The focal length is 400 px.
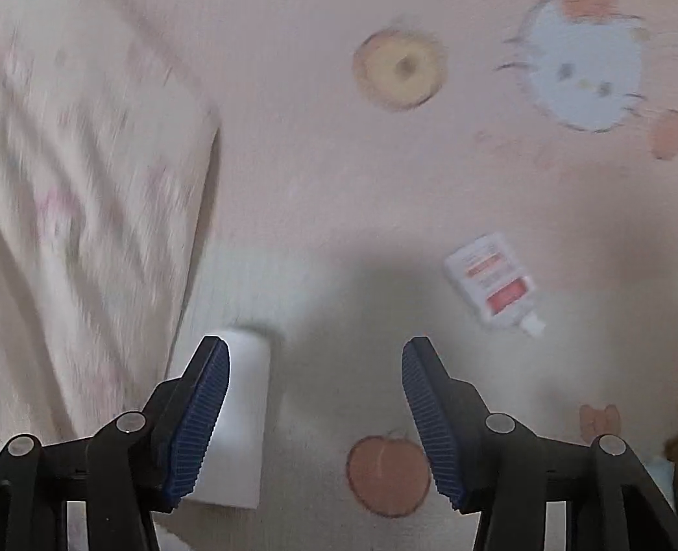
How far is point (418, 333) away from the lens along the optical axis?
29.7 centimetres

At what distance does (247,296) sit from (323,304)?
0.185ft

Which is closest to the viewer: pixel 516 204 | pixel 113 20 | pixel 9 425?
pixel 9 425

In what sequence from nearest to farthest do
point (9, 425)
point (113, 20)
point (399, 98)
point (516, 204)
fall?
point (9, 425), point (113, 20), point (399, 98), point (516, 204)

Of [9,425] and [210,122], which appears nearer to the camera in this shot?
[9,425]

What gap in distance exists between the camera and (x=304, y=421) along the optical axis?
24.4cm

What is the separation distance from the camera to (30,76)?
0.534 feet

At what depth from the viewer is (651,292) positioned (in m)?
0.38

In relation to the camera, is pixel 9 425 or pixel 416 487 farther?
pixel 416 487

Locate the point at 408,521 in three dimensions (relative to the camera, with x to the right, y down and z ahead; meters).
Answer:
(0.045, 0.157, 0.216)

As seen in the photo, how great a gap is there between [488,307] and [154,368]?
257 mm

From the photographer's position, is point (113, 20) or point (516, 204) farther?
point (516, 204)

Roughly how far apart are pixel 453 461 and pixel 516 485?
16 millimetres

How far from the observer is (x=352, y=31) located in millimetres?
256

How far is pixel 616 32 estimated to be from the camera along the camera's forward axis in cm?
25.8

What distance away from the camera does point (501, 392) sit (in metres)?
0.28

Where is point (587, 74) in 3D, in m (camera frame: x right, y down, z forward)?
(0.238, -0.183, 0.287)

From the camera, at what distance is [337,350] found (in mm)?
277

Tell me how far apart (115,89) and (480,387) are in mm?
335

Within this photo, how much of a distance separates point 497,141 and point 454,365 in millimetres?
194

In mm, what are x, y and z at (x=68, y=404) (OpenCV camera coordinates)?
(-141, 72, 168)

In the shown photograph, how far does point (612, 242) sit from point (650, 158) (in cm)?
11.4

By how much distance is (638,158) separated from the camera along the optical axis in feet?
1.14
